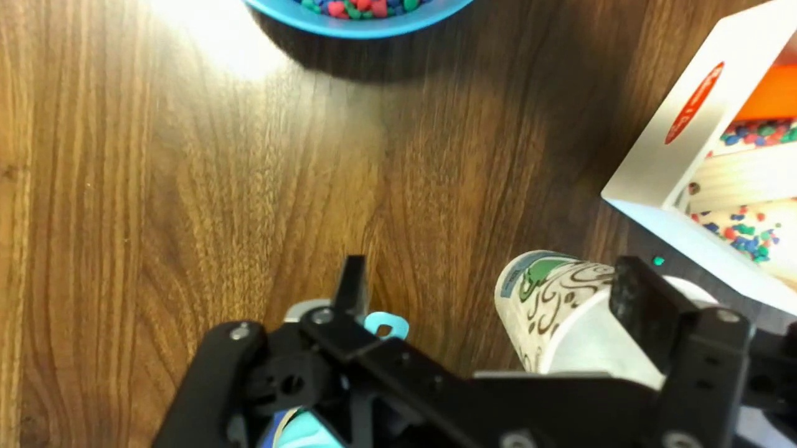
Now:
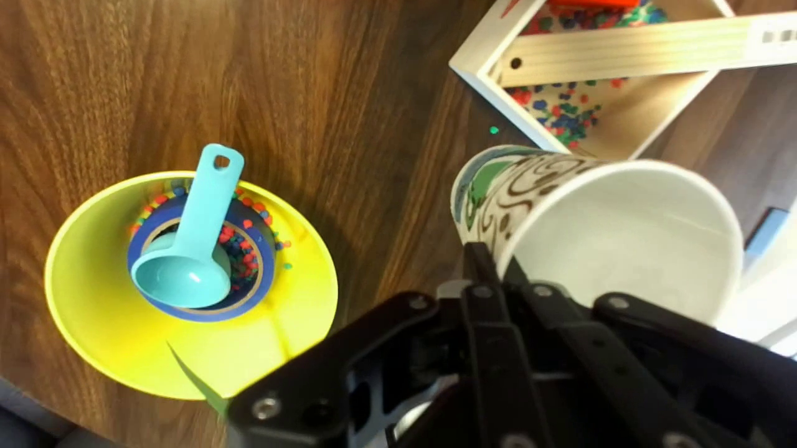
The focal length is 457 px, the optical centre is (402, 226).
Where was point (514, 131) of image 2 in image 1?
[683, 260]
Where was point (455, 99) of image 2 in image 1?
[610, 232]
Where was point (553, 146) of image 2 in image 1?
[759, 278]
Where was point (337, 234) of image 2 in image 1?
hidden
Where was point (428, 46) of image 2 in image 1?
[576, 180]
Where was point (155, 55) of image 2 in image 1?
[298, 217]
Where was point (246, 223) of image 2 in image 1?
hidden
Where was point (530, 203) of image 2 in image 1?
moved
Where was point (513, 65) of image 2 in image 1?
[686, 189]
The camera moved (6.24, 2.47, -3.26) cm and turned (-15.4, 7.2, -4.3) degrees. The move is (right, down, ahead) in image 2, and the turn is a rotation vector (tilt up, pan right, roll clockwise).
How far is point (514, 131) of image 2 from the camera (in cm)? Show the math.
Same point in image 1: (683, 260)
Lens distortion: small
With the camera's turn undone = (683, 260) rotated by (15.4, -7.2, 4.3) degrees = (613, 156)
Disparity in x = 613 - 514 = 99 px
Pixels from centre = 613 - 402 = 211 px
Depth = (focal length · move right - pixels from centre · move ahead) / disparity = (457 · 6.24 - 211 · (-3.26)) / 99 = (2851.68 - (-687.86)) / 99 = 3539.54 / 99 = 35.8 cm
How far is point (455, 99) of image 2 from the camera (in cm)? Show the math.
Same point in image 1: (610, 232)
Lens distortion: small
With the camera's turn undone = (610, 232) rotated by (15.4, -7.2, 4.3) degrees = (552, 123)
Disparity in x = 552 - 455 = 97 px
Pixels from centre = 552 - 402 = 150 px
Depth = (focal length · move right - pixels from centre · move ahead) / disparity = (457 · 6.24 - 150 · (-3.26)) / 97 = (2851.68 - (-489)) / 97 = 3340.68 / 97 = 34.4 cm
